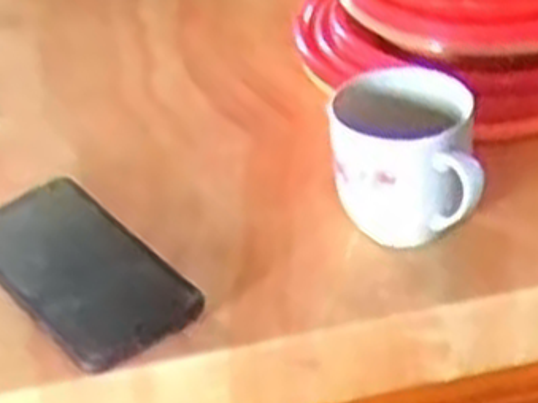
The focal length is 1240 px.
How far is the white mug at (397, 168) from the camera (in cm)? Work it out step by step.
Edge pixels: (406, 65), (406, 249)
Actual size ~ 10.2 cm
Size in the image = 249 - 65 = 184 px
Distance = focal length * actual size / size in the image = 1240 * 10.2 / 184 = 68.7 cm
